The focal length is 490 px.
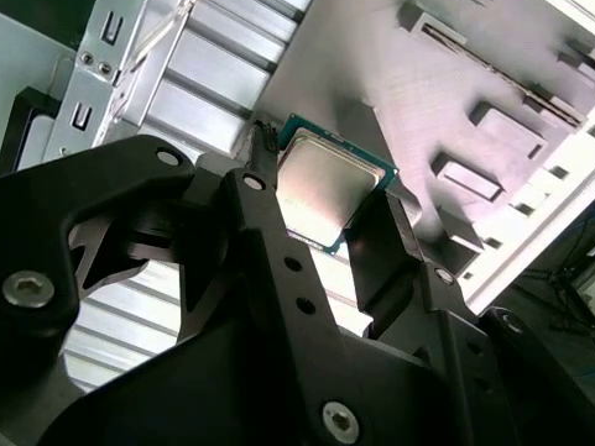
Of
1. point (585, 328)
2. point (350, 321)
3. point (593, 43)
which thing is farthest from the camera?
point (585, 328)

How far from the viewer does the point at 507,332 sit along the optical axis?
0.381 feet

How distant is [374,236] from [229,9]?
0.244 meters

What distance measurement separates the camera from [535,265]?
1493 mm

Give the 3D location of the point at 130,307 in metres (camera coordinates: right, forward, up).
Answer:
(-0.161, 0.468, -0.081)

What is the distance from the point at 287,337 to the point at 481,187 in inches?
13.71

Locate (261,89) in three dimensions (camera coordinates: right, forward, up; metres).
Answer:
(-0.026, 0.357, 0.098)

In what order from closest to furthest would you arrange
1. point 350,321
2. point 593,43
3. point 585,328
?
point 593,43 → point 350,321 → point 585,328

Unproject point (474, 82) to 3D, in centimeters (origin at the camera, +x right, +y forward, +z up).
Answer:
(12.7, 35.1, 10.1)

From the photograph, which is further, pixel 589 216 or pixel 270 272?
pixel 589 216

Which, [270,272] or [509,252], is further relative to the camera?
[509,252]

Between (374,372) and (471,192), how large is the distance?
33.0cm

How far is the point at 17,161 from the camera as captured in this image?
199 millimetres

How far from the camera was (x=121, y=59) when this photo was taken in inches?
6.90

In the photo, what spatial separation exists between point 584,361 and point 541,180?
1659 mm

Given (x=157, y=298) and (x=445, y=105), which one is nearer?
(x=445, y=105)

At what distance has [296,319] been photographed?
0.080 meters

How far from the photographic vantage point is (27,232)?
2.98 inches

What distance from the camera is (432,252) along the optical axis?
42.0 centimetres

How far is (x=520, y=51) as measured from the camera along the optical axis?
1.116 ft

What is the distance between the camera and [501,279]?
0.460 meters

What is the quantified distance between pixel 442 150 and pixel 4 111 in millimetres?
296

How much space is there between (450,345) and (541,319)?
170.9cm
